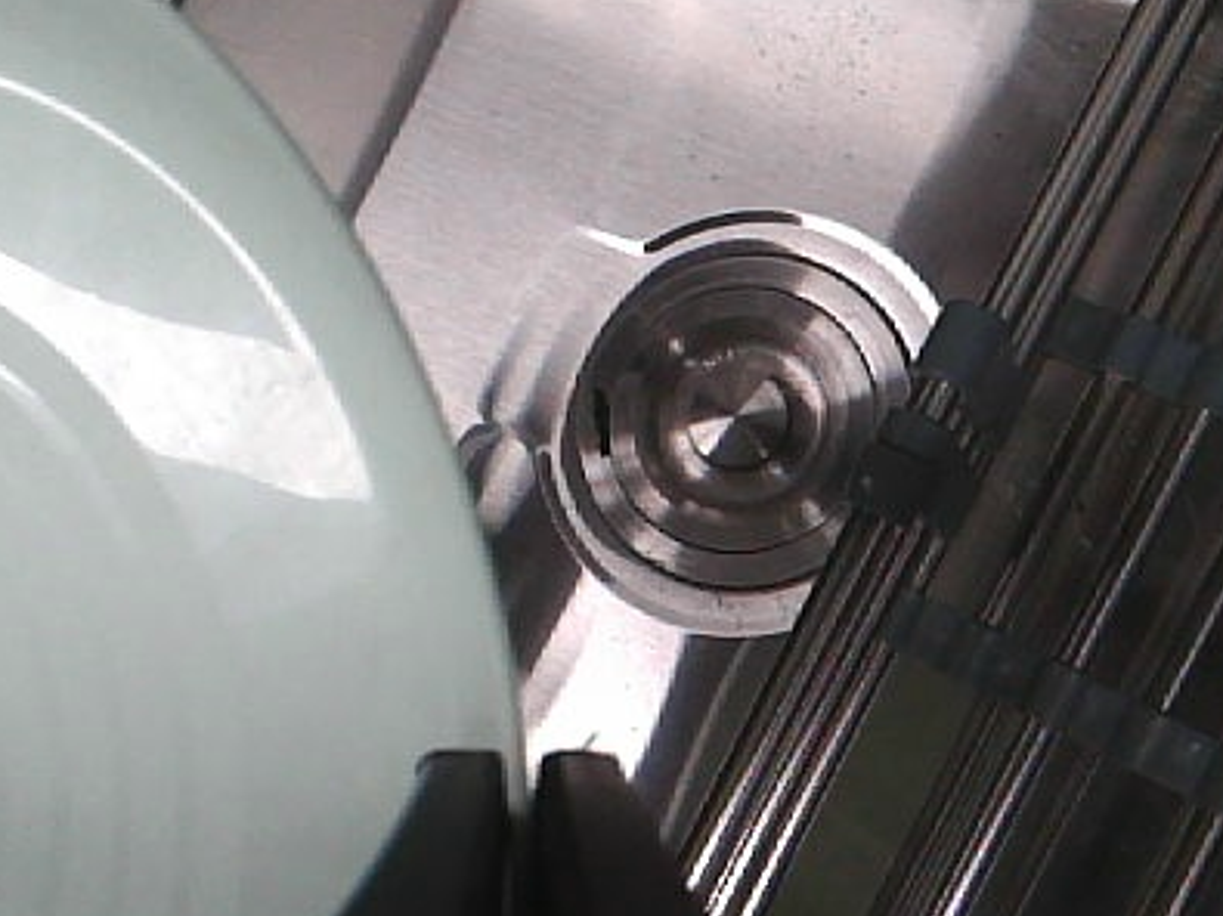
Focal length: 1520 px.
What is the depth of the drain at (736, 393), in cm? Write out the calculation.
Real size ≈ 13.8 cm
Endpoints: (636, 601), (820, 223)
Size in the image = √((820 - 636)² + (601 - 223)²) = 420 px
Distance = focal length × real size / size in the image = 1520 × 13.8 / 420 = 49.9 cm
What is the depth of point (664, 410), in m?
0.507
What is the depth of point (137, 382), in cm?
15.1
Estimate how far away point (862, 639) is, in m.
0.288
